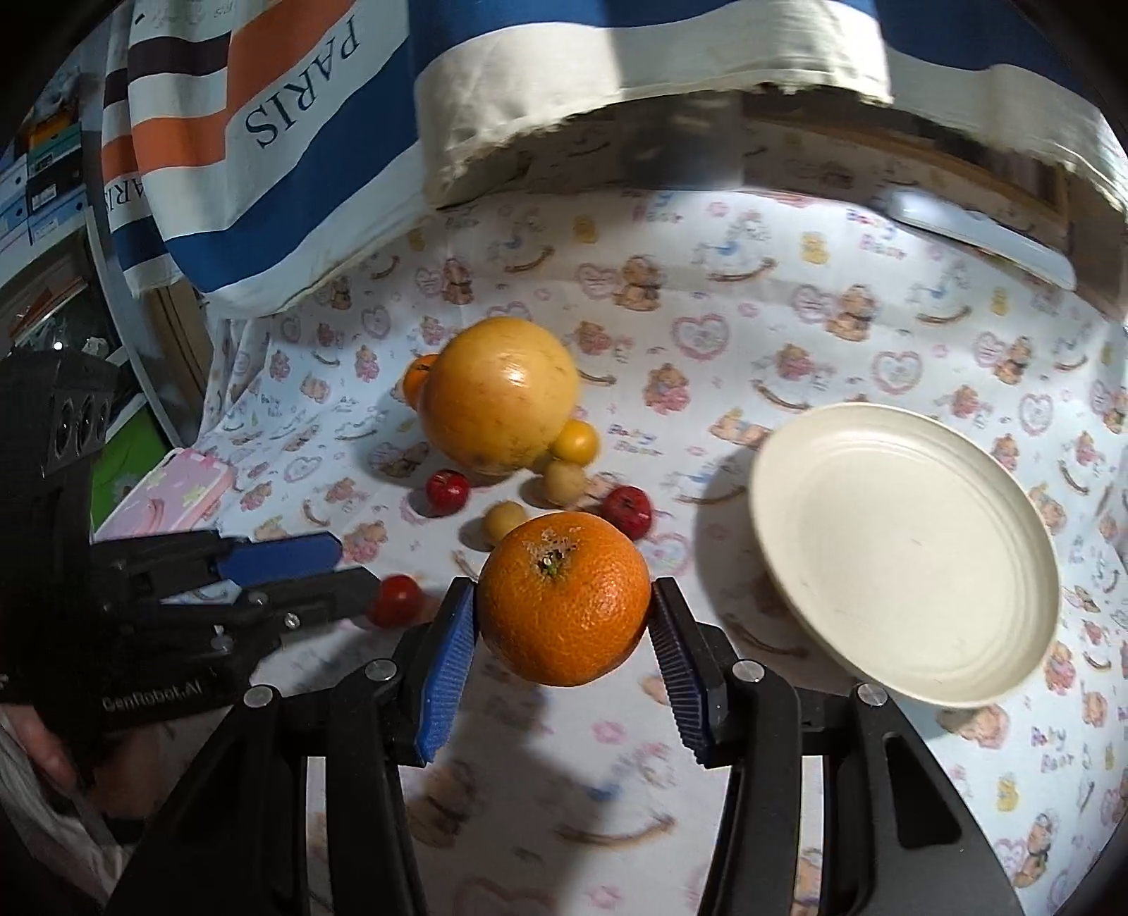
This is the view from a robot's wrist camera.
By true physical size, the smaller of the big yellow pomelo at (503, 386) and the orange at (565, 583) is the orange.
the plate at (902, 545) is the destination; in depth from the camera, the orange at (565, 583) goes farther
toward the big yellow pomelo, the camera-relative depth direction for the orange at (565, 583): farther
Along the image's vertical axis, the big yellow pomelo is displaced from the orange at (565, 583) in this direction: up.
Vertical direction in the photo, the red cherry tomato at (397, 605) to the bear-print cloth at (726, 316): up.
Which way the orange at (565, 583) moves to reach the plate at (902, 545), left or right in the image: right.
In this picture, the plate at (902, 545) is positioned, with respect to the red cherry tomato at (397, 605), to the right.
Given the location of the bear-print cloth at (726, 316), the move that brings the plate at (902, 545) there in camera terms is 2.9 inches left, 5.2 inches up and 2.7 inches forward.
